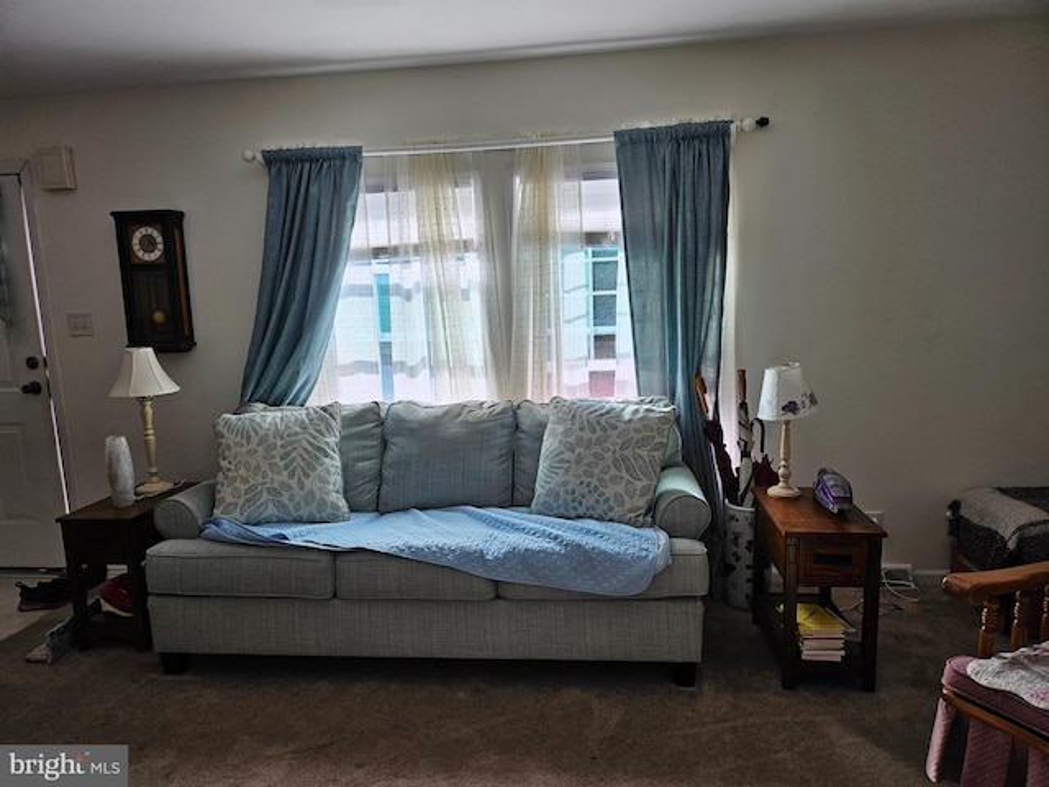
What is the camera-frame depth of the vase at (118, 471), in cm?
243.9
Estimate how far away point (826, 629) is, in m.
1.99
